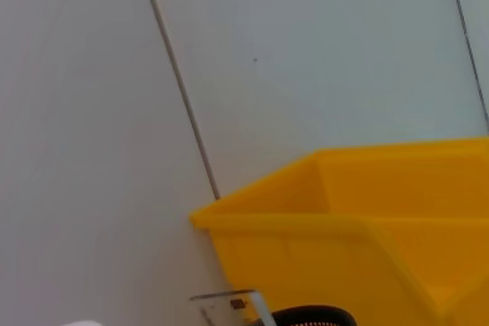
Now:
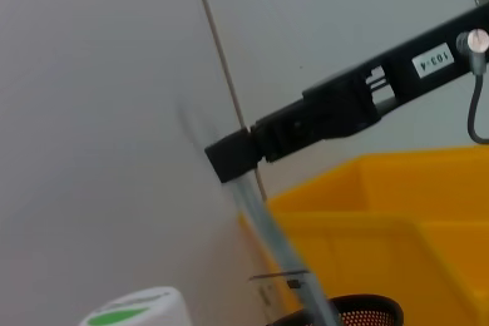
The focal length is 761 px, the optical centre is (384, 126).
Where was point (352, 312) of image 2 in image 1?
[305, 324]
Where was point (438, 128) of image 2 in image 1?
[397, 119]
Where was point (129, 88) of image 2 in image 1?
[69, 86]
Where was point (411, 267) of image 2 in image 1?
[368, 271]
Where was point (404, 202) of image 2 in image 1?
[362, 198]
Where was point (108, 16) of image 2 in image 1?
[44, 10]
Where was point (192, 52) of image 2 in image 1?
[137, 46]
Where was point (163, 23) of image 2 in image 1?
[105, 16]
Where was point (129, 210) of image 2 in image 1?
[71, 214]
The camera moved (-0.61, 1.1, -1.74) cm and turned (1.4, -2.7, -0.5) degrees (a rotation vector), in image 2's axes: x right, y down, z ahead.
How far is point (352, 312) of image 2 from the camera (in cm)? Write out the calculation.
Match in image 1: (305, 324)
Lens distortion: small
With the camera's turn undone = (305, 324) rotated by (-1.4, 2.7, 0.5) degrees = (339, 343)
Disparity in y = 343 - 312 = 31 px
Pixels from centre = 343 - 126 = 217 px
Depth = (focal length * move down - pixels from centre * move ahead) / disparity = (761 * 1.1 - 217 * (-1.74)) / 31 = (837.1 - (-377.58)) / 31 = 1214.68 / 31 = 39.2 cm
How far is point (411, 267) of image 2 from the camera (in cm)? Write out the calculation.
Match in image 1: (368, 271)
Lens distortion: small
With the camera's turn undone = (368, 271) rotated by (-1.4, 2.7, 0.5) degrees = (403, 290)
Disparity in y = 290 - 267 = 23 px
Pixels from centre = 290 - 126 = 164 px
Depth = (focal length * move down - pixels from centre * move ahead) / disparity = (761 * 1.1 - 164 * (-1.74)) / 23 = (837.1 - (-285.36)) / 23 = 1122.46 / 23 = 48.8 cm
